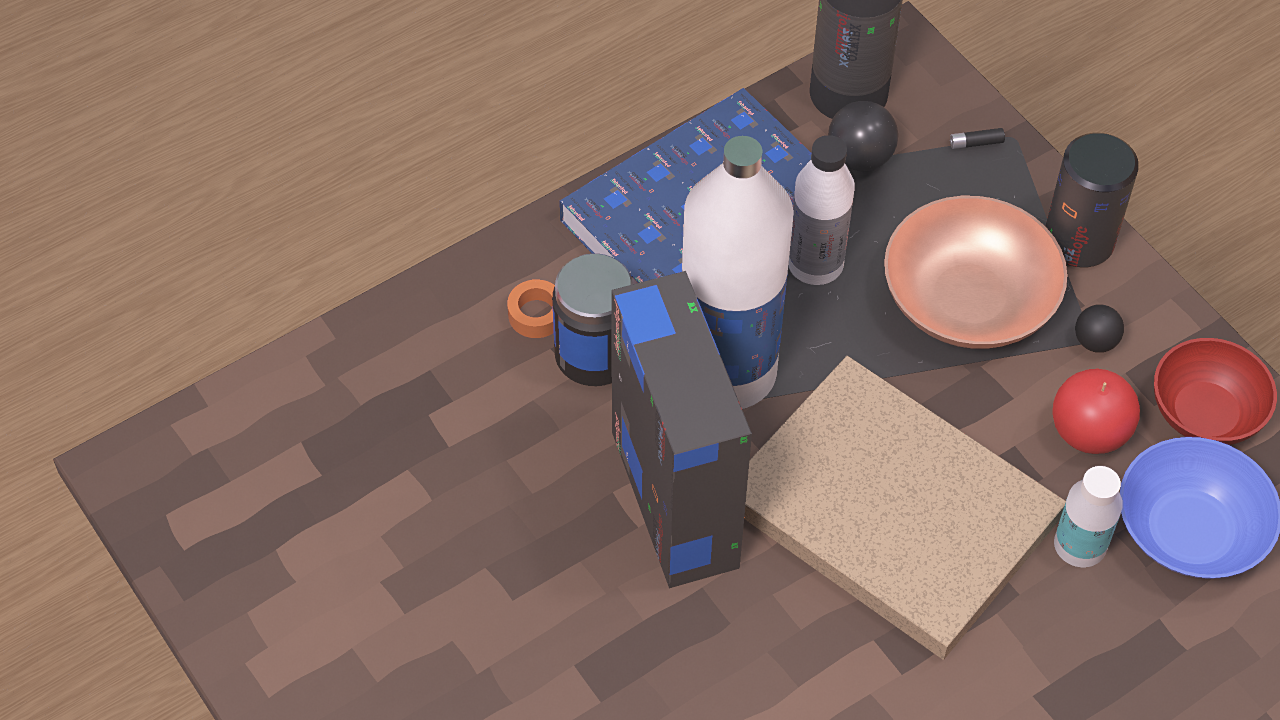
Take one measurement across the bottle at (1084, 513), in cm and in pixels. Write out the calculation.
Physical size ≈ 4.3 cm
Opposite edges: (1064, 507), (1115, 524)
Size in pixels = √((1115 - 1064)² + (524 - 507)²) = 54 px
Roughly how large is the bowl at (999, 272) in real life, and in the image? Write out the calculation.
Physical size ≈ 16.2 cm
Opposite edges: (885, 272), (1066, 272)
Size in pixels = 1066 - 885 = 181 px
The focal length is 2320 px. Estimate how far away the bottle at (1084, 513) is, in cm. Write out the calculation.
Distance = focal length × physical size / size in pixels = 2320 × 4.3 / 54 = 184.7 cm
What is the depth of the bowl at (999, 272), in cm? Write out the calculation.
Distance = focal length × physical size / size in pixels = 2320 × 16.2 / 181 = 207.6 cm
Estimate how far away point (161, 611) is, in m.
1.925
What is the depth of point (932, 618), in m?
1.897
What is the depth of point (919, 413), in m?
2.005
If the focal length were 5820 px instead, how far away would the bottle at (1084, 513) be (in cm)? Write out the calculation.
Distance = focal length × physical size / size in pixels = 5820 × 4.3 / 54 = 463.4 cm
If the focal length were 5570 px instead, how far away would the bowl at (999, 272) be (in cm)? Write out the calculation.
Distance = focal length × physical size / size in pixels = 5570 × 16.2 / 181 = 498.5 cm
